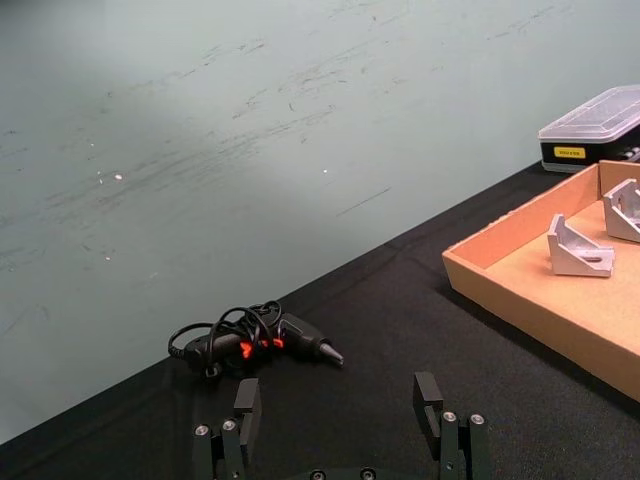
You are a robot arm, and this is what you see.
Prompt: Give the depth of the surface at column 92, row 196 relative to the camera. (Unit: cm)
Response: About 61.2 cm.

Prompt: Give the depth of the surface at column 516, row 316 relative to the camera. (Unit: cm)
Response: About 28.7 cm.

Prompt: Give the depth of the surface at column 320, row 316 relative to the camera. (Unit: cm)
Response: About 39.8 cm.

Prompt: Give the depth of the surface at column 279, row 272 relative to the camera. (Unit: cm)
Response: About 74.2 cm.

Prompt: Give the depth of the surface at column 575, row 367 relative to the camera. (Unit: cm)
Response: About 24.7 cm.

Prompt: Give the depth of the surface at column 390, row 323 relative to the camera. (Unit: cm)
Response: About 35.0 cm.

